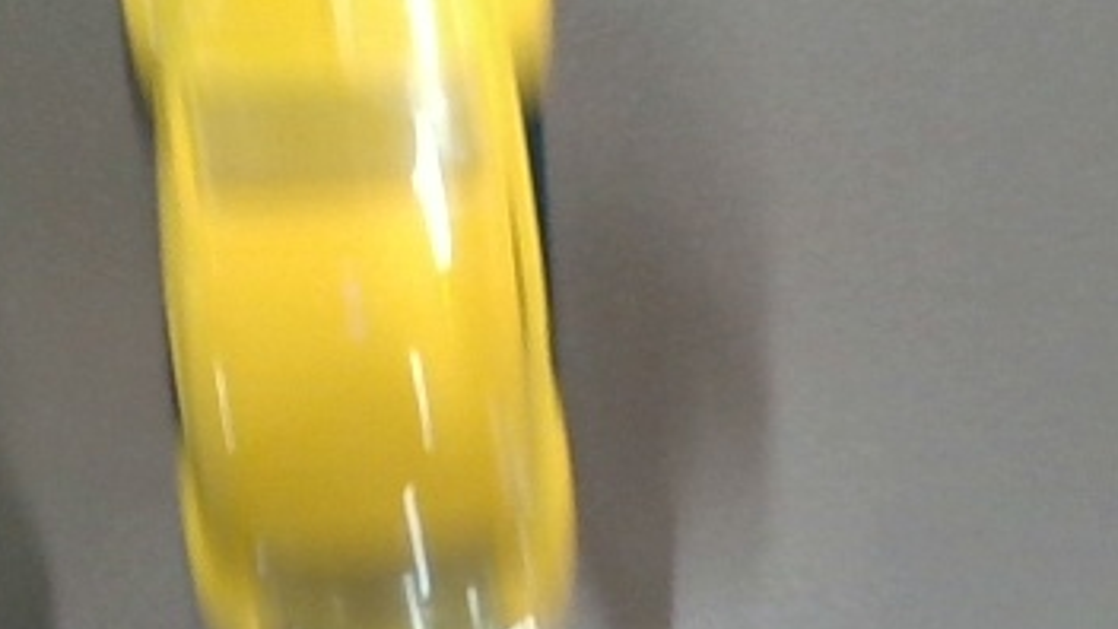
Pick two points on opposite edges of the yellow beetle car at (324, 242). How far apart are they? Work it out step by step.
Real span ≈ 3.7 cm
Edge pixels: (164, 254), (541, 226)
Span in pixels = sqrt((541 - 164)^2 + (254 - 226)^2) = 378 px
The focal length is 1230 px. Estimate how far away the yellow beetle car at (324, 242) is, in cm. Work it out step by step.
Depth = focal length * real span / span in pixels = 1230 * 3.7 / 378 = 12.0 cm
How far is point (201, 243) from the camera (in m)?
0.115
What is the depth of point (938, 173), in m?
0.152
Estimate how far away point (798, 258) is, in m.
0.153
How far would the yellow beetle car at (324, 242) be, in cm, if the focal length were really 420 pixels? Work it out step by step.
Depth = focal length * real span / span in pixels = 420 * 3.7 / 378 = 4.1 cm
